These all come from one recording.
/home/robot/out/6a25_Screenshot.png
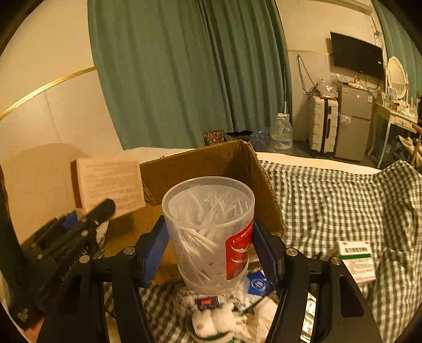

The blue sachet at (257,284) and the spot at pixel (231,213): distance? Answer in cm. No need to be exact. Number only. 22
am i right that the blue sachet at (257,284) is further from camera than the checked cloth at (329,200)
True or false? False
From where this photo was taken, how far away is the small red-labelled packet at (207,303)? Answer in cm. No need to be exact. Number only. 20
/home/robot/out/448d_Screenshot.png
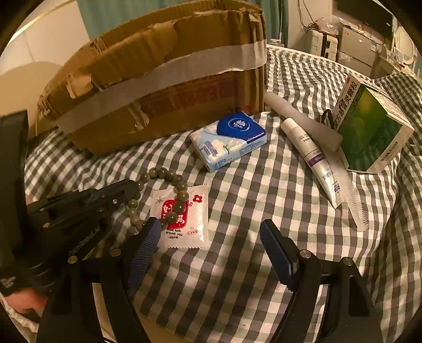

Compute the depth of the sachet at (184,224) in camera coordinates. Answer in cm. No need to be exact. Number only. 15
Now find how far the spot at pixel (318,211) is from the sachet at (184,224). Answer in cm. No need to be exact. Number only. 13
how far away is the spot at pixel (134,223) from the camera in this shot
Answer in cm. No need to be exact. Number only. 16
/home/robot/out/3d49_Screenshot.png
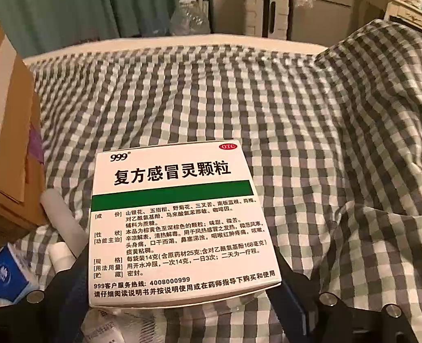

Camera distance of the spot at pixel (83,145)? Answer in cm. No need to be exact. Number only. 25
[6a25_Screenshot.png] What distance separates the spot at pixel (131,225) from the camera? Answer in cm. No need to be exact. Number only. 30
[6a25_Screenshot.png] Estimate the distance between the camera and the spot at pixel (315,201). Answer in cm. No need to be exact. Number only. 35
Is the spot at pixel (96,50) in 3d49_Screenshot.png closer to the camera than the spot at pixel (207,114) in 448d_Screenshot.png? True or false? False
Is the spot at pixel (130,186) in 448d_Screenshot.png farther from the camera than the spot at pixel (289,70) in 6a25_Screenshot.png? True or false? False
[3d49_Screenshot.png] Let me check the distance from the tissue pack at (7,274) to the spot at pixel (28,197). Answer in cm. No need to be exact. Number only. 7
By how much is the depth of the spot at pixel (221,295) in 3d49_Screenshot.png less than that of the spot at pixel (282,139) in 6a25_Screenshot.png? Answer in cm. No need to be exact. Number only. 137
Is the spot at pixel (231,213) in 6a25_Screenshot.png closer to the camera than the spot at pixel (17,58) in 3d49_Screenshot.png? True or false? True
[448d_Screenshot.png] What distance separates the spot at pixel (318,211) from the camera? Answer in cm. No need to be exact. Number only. 13
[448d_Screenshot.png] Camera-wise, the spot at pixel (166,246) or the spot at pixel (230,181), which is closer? spot at pixel (166,246)
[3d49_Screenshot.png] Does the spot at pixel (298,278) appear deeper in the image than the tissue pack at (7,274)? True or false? False
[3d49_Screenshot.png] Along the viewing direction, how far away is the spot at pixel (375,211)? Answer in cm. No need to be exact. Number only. 16
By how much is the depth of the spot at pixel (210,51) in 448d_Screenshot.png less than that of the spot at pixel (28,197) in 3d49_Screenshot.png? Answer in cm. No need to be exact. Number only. 7
